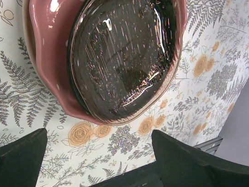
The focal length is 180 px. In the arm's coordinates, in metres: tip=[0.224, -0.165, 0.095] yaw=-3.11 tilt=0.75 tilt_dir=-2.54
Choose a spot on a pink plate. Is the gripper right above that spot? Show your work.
Pink plate: pixel (49, 50)
Spot straight below the gripper: (71, 111)
Offset right in the image ≈ -0.011 m
Offset up in the image ≈ 0.059 m
Image right, in the arm's axes = (cos(yaw), sin(yaw)) = (cos(-3.11), sin(-3.11)) = (-1.000, -0.032)
Image up, in the arm's axes = (-sin(yaw), cos(yaw)) = (0.032, -1.000)
Move = offset right × image right + offset up × image up = -0.011 × (-1.000, -0.032) + 0.059 × (0.032, -1.000) = (0.013, -0.059) m
New position = tip + move = (0.224, -0.165) + (0.013, -0.059) = (0.237, -0.224) m
Distance to move = √(0.013² + (-0.059)²) = 0.060 m
Lined up (within 0.02 m)? 0.060 ≥ 0.02, so no
